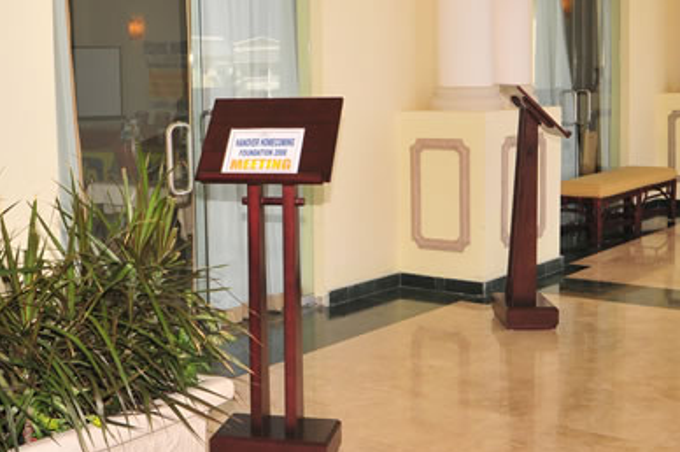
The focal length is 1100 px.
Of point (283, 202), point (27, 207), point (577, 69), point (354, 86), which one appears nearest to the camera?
point (283, 202)

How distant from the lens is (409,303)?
6962 millimetres

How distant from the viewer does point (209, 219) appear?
5963 millimetres

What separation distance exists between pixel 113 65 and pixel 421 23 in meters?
3.10

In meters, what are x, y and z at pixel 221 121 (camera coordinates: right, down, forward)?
(-0.46, -0.40, 4.21)

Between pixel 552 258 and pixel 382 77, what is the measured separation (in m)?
1.79

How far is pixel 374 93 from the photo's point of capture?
7136mm

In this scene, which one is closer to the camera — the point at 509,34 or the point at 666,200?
the point at 509,34

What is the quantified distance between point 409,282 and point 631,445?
10.7 feet

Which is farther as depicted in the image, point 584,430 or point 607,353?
point 607,353

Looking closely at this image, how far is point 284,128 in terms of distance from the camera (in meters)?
4.05

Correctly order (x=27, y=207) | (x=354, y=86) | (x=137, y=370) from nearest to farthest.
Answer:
(x=137, y=370), (x=27, y=207), (x=354, y=86)

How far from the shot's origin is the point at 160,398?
342 centimetres

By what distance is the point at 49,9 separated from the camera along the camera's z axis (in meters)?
4.95

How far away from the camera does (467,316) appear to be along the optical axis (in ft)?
21.6

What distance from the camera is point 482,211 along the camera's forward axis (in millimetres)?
7038

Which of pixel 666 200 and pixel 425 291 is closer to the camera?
pixel 425 291

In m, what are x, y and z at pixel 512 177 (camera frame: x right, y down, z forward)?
(1.14, -0.32, 7.33)

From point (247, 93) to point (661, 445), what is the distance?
10.2ft

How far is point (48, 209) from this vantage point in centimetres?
492

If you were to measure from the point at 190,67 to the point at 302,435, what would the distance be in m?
1.85

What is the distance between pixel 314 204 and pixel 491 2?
196 centimetres

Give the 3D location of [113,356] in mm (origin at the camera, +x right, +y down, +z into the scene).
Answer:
(-637, 365, 3076)
